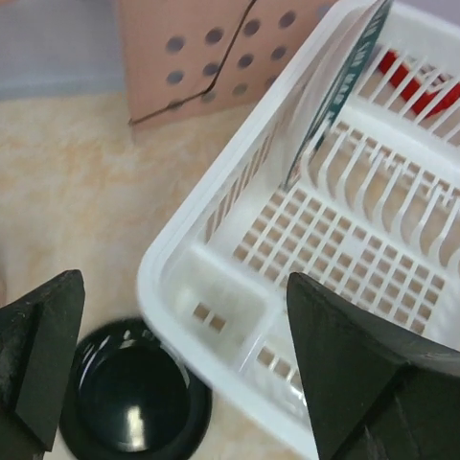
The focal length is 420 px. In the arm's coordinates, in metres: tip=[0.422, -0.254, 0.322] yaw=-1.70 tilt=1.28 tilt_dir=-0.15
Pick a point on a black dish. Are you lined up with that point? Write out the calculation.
Black dish: pixel (137, 407)
Spot straight below the gripper: (166, 345)
Gap right in the picture ≈ -0.023 m
Gap up in the picture ≈ -0.040 m
Picture right, in the arm's axes = (cos(yaw), sin(yaw)) = (cos(-1.70), sin(-1.70)) = (-0.129, -0.992)
Picture up, in the arm's axes = (-sin(yaw), cos(yaw)) = (0.992, -0.129)
Move = gap right × picture right + gap up × picture up = -0.023 × (-0.129, -0.992) + (-0.040) × (0.992, -0.129) = (-0.037, 0.028) m
Target = tip + move = (0.422, -0.254) + (-0.037, 0.028) = (0.385, -0.226) m
Length of the move = √((-0.037)² + 0.028²) = 0.046 m
Lined up (within 0.02 m)? 0.046 ≥ 0.02, so no
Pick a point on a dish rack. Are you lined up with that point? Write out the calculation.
Dish rack: pixel (422, 216)
Spot straight below the gripper: (166, 345)
Gap right in the picture ≈ 0.302 m
Gap up in the picture ≈ 0.165 m
Picture right, in the arm's axes = (cos(yaw), sin(yaw)) = (cos(-1.70), sin(-1.70)) = (-0.129, -0.992)
Picture up, in the arm's axes = (-sin(yaw), cos(yaw)) = (0.992, -0.129)
Move = gap right × picture right + gap up × picture up = 0.302 × (-0.129, -0.992) + 0.165 × (0.992, -0.129) = (0.125, -0.321) m
Target = tip + move = (0.422, -0.254) + (0.125, -0.321) = (0.547, -0.575) m
Length of the move = √(0.125² + (-0.321)²) = 0.344 m
Lined up (within 0.02 m)? 0.344 ≥ 0.02, so no
